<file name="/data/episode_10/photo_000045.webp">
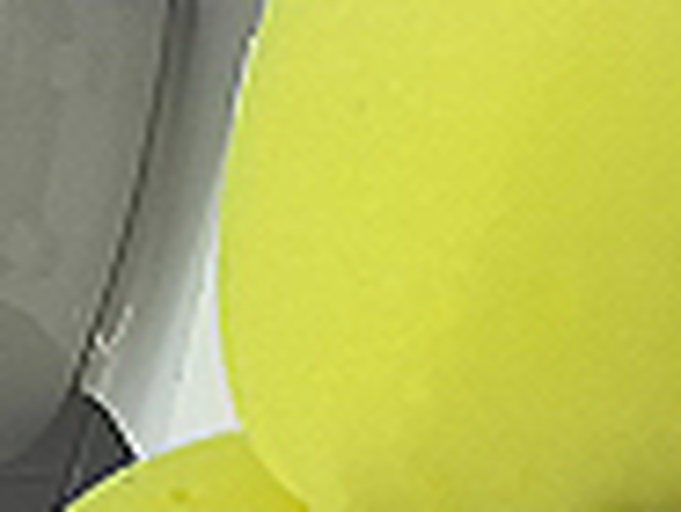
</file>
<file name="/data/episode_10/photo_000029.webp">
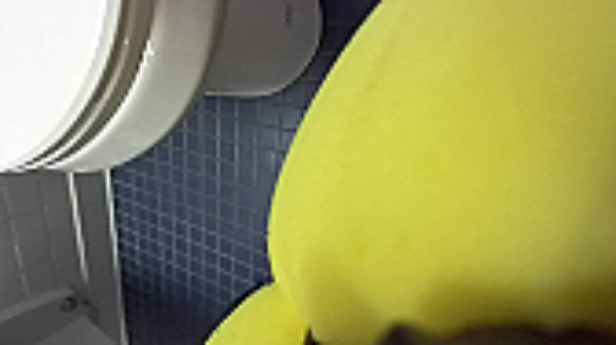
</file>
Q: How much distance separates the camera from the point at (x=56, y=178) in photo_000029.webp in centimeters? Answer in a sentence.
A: From where the picture was taken, the point at (x=56, y=178) in photo_000029.webp is about 87.0cm away.
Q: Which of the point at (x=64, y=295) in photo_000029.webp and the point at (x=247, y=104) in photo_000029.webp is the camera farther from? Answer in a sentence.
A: Comparing how far the point at (x=64, y=295) in photo_000029.webp and the point at (x=247, y=104) in photo_000029.webp are from the camera, the farther is the point at (x=64, y=295) in photo_000029.webp.
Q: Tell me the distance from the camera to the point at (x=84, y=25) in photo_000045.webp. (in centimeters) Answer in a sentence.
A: From where the picture was taken, the point at (x=84, y=25) in photo_000045.webp is about 29.5cm away.
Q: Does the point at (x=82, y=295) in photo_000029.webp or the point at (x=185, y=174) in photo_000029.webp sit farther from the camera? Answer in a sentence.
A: Of the point at (x=82, y=295) in photo_000029.webp and the point at (x=185, y=174) in photo_000029.webp, the one farther from the camera is the point at (x=82, y=295) in photo_000029.webp.
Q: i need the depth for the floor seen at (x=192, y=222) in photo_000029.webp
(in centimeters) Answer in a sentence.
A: The camera is separated from the floor seen at (x=192, y=222) in photo_000029.webp by 88.6cm.
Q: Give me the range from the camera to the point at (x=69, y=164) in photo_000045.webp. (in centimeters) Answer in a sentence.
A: The point at (x=69, y=164) in photo_000045.webp lies at roughly 30.5cm from the camera.
